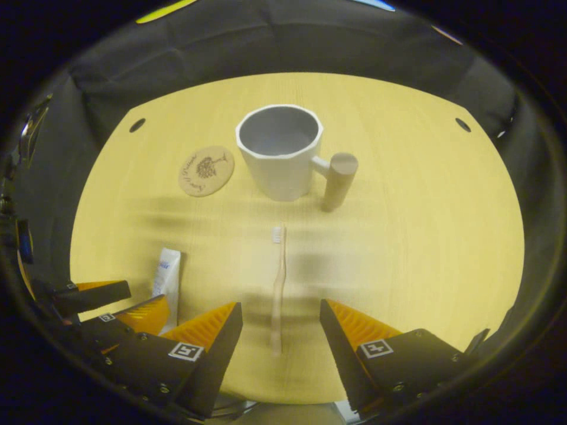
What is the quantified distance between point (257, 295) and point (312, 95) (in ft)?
1.384

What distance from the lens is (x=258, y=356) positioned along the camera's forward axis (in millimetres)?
172

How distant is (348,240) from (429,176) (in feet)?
0.632

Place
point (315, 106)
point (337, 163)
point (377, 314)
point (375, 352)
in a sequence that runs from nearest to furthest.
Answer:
point (375, 352)
point (337, 163)
point (377, 314)
point (315, 106)

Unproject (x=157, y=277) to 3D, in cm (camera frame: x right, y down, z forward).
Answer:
(-16.0, 9.0, 19.7)

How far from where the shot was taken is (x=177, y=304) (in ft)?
0.651

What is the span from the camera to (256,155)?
0.487ft

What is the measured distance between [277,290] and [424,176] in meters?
0.286

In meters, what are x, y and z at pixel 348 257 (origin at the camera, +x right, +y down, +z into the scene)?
(0.075, 0.057, 0.208)

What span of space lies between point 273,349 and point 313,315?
0.227 ft

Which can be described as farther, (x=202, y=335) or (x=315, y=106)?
(x=315, y=106)

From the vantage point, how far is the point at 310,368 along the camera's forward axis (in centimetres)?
16.0

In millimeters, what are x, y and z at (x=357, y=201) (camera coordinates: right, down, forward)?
(93, -17, 233)

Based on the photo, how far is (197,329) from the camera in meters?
0.088

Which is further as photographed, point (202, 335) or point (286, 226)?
point (286, 226)

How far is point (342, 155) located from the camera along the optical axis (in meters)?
0.130

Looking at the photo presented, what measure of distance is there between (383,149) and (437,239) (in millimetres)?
178

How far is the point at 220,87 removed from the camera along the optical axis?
0.385m

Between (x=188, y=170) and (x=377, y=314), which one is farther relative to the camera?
(x=188, y=170)

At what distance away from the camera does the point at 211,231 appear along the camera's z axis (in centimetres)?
23.8

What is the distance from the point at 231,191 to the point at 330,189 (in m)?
0.144

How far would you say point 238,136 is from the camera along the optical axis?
0.516ft

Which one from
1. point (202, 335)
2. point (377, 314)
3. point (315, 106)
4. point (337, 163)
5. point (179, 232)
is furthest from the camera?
point (315, 106)
